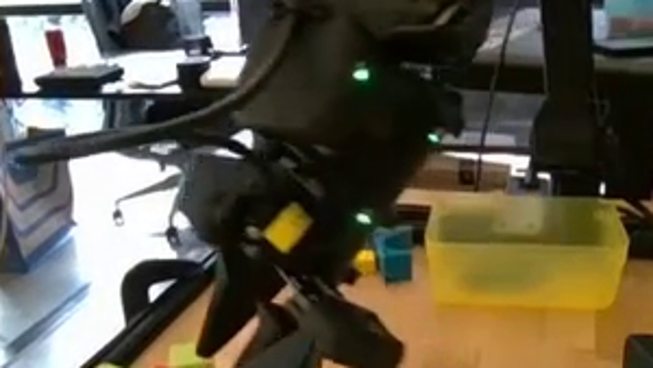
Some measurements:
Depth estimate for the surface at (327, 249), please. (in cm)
38.3 centimeters
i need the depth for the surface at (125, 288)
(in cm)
69.9 centimeters
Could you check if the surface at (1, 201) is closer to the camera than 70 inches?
no
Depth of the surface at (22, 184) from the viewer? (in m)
2.980 meters
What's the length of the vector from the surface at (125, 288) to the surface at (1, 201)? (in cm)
243.6 centimeters
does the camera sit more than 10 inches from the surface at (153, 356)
yes
